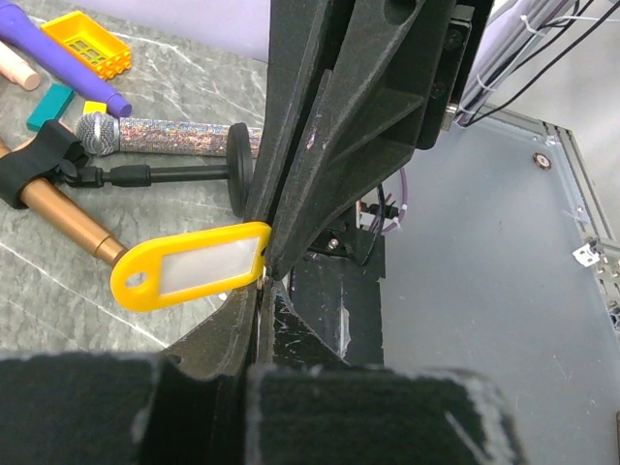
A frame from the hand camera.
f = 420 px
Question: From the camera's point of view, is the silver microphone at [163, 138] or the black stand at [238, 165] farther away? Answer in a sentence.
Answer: The silver microphone is the farther one.

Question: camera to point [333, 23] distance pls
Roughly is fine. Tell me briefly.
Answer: Roughly 12 centimetres from the viewpoint.

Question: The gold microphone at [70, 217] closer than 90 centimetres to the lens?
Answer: Yes

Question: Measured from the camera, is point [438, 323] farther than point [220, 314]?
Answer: Yes

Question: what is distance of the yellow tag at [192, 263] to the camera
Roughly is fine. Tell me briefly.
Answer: Roughly 10 centimetres.

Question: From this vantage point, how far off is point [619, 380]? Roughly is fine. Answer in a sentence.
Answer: Its depth is about 60 centimetres.

